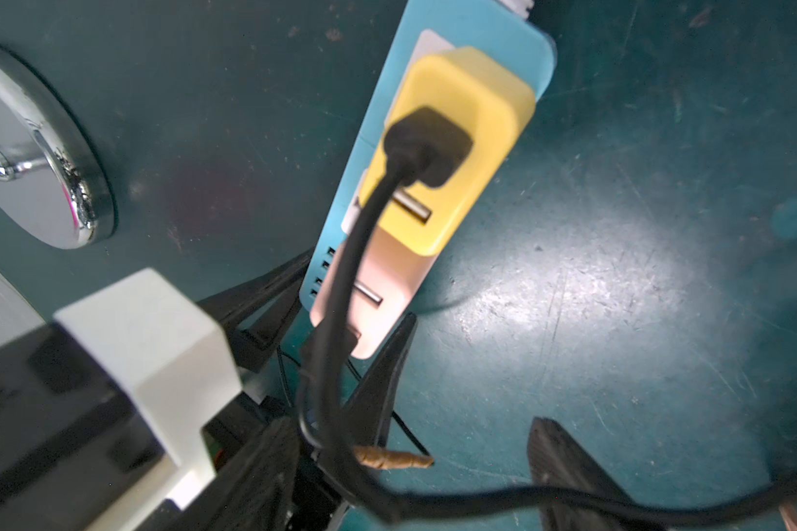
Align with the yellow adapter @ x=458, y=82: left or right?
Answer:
right
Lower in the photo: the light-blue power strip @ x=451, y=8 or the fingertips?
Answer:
the fingertips
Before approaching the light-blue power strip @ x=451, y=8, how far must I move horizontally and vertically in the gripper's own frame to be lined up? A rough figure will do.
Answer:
right 14 mm, up 106 mm
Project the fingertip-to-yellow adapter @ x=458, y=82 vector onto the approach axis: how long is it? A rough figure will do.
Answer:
roughly 28 mm
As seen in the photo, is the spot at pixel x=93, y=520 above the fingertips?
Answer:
no
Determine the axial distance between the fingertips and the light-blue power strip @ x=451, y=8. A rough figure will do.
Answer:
roughly 52 mm
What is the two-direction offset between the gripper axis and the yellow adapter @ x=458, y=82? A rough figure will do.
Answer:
right 14 mm, up 87 mm
